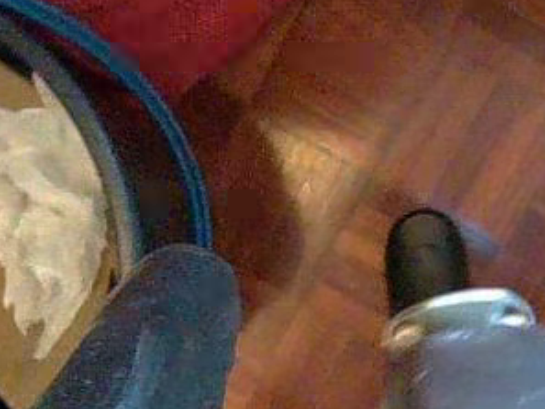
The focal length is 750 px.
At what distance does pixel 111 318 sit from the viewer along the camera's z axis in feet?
0.258

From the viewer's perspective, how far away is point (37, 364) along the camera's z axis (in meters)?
0.476

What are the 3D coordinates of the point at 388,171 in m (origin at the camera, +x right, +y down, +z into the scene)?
(0.098, -0.028, 0.627)

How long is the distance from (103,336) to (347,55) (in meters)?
0.577

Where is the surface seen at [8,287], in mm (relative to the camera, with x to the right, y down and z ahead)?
(-172, 55, 507)

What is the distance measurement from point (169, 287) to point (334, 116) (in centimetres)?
55.7

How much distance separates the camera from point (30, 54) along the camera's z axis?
390mm

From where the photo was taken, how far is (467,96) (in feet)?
2.007

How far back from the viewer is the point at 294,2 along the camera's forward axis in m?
0.636

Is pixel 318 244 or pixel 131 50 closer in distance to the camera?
pixel 131 50

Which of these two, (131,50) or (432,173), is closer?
(131,50)

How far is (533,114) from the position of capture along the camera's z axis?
1.974 feet

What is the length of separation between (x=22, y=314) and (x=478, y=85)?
1.281 feet

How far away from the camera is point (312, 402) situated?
2.095 feet

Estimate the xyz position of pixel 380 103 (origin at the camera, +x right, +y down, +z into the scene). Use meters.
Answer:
(0.091, -0.085, 0.626)

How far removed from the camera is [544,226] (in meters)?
0.601

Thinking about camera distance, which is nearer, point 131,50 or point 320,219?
point 131,50

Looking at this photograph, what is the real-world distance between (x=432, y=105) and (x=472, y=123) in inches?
1.48

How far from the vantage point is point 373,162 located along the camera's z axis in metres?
0.629

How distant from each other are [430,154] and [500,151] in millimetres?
59

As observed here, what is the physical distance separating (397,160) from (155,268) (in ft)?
1.797
